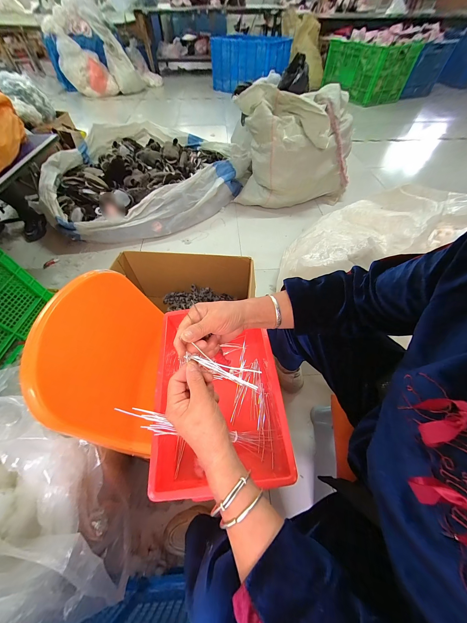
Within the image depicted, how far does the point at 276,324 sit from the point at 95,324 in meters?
0.33

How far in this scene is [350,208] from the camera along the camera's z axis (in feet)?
3.52

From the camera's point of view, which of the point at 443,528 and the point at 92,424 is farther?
the point at 92,424

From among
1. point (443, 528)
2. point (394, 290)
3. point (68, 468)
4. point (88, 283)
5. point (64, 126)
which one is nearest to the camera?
point (443, 528)

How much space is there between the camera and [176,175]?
1238mm

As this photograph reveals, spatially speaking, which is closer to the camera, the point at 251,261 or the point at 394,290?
the point at 394,290

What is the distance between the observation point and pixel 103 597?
37.7cm

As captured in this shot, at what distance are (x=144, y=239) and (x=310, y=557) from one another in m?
1.41

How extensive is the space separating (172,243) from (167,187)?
11.59 inches

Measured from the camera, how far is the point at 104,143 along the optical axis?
156.2 centimetres

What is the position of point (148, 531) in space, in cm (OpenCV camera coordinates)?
(-24.0, 61.4, 60.7)

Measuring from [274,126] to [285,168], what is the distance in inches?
8.36

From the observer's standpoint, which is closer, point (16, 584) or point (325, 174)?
point (16, 584)

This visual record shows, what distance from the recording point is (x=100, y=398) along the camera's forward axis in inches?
14.79

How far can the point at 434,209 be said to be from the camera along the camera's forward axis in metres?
0.85

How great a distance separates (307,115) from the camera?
109.1 centimetres

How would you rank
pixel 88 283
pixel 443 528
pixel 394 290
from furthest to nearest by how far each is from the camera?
pixel 88 283, pixel 394 290, pixel 443 528

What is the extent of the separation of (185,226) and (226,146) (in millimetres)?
721

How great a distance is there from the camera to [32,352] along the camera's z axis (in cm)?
30.7

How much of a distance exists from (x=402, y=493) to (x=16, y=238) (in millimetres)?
1961

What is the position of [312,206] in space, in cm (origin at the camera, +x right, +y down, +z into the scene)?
(54.5, -72.5, 150.0)

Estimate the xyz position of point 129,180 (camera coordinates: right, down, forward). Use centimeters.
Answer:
(-64.7, -81.2, 133.2)

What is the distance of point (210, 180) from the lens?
1339 millimetres
